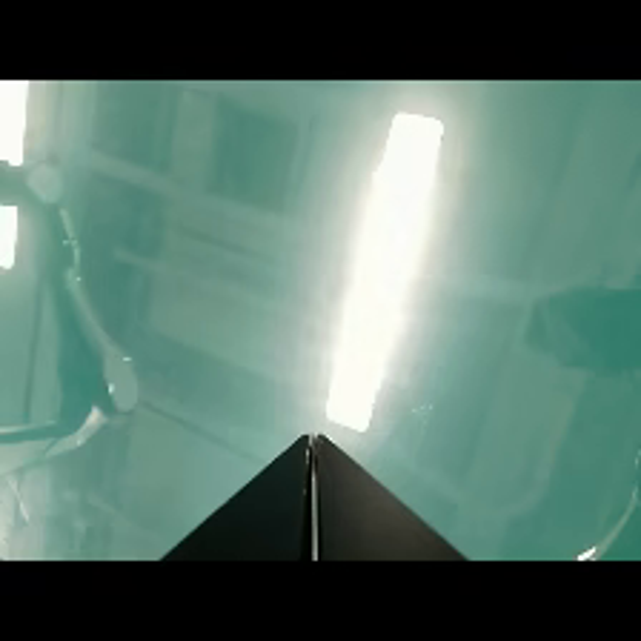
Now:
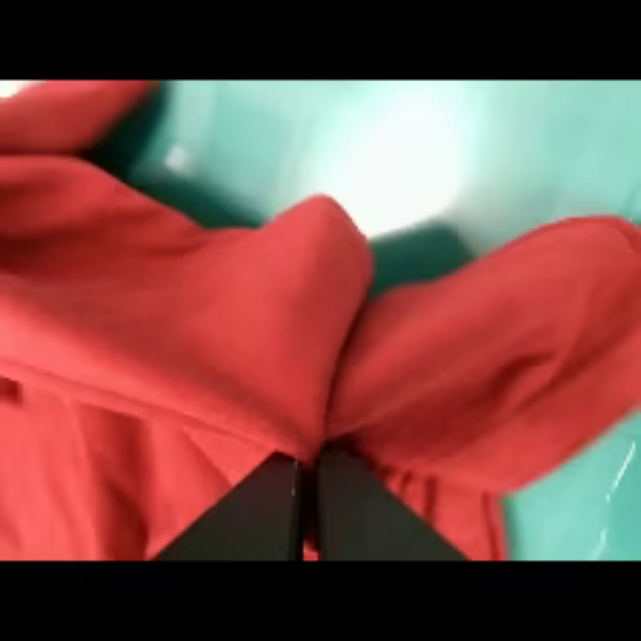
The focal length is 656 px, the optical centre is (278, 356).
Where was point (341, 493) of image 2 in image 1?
on the gripper
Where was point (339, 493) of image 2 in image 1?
on the gripper
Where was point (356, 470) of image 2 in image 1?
on the gripper
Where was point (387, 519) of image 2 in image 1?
on the gripper
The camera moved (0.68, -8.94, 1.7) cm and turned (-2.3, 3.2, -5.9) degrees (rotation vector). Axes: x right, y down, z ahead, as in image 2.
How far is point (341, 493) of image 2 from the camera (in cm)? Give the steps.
In image 1: it moves with the camera, so can't triangulate
Depth by eye ≈ 13.1 cm
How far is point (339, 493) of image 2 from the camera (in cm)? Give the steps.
In image 1: it moves with the camera, so can't triangulate
Depth by eye ≈ 13.1 cm
